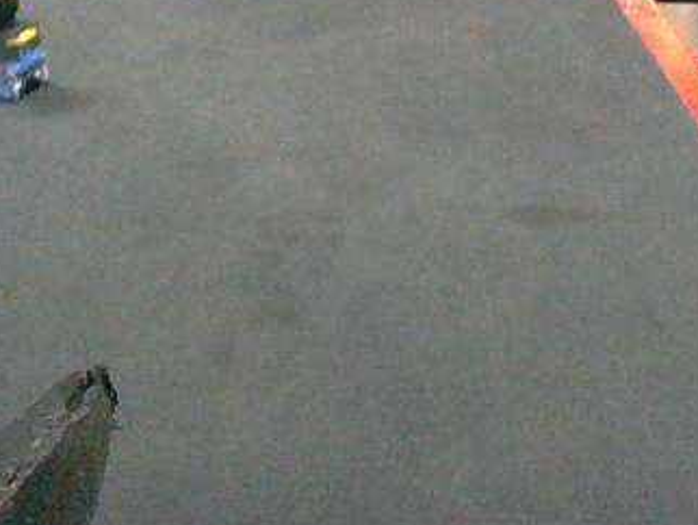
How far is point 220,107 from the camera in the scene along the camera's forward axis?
1.687 feet

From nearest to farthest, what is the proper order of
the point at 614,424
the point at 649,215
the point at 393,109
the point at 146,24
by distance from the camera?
the point at 614,424 → the point at 649,215 → the point at 393,109 → the point at 146,24

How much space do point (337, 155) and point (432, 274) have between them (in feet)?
0.38

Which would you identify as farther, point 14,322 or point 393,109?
point 393,109

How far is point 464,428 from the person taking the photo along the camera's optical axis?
308 millimetres

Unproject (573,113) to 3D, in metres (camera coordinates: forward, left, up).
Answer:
(0.505, -0.132, 0.088)

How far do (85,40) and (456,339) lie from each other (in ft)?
1.28

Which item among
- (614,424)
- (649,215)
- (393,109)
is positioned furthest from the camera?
(393,109)

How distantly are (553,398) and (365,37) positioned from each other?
1.194 feet

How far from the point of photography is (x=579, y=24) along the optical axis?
63.1 centimetres

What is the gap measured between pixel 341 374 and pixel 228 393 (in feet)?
0.14

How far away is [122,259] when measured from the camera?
38.9 centimetres

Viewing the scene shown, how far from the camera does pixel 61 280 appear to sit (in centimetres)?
37.8

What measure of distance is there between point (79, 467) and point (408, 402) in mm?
229

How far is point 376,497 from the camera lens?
0.945ft

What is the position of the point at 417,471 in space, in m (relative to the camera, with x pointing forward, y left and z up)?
(0.295, -0.023, -0.069)

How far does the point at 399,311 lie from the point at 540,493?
98 millimetres

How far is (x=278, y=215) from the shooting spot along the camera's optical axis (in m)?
0.41

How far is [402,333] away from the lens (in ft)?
1.14

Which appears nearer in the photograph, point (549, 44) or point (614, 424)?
point (614, 424)

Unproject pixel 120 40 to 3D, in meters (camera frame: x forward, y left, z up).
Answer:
(0.602, 0.159, 0.155)

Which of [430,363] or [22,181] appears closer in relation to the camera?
[430,363]

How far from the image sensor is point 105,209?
423 millimetres
